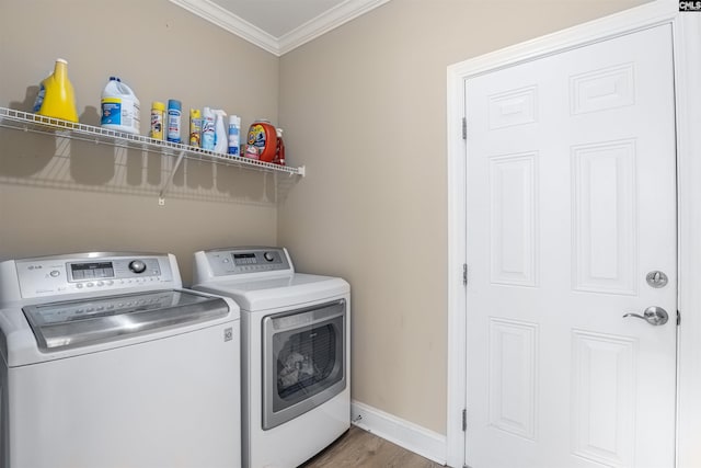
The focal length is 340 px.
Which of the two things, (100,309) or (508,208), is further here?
(508,208)

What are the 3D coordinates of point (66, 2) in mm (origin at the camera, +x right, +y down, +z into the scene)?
(-1398, -1137, 1696)

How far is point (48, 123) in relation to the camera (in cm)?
144

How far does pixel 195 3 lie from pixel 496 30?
1.82m

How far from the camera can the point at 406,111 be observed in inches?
77.5

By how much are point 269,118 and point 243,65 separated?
1.32ft

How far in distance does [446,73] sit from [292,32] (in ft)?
4.36

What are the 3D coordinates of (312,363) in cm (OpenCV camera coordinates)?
(-21, 70, 188)

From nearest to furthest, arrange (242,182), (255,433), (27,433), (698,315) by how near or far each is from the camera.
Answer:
1. (27,433)
2. (698,315)
3. (255,433)
4. (242,182)

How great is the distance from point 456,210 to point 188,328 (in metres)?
1.34

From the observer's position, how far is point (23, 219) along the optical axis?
159 centimetres

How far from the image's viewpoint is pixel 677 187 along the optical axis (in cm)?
127

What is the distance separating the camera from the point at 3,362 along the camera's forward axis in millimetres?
1023

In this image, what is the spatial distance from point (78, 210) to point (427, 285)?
1.85 m

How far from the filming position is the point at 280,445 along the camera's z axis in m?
1.65

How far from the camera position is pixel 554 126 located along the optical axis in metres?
1.52

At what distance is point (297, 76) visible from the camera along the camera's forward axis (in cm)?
259

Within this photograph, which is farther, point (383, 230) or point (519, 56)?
point (383, 230)

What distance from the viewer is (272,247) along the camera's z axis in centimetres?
248

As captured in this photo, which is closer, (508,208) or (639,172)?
(639,172)

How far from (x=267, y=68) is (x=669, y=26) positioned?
2.34m

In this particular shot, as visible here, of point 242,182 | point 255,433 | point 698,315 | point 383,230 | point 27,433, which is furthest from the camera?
point 242,182

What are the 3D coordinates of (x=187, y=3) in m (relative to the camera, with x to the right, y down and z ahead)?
(-1.02, -1.44, 2.15)
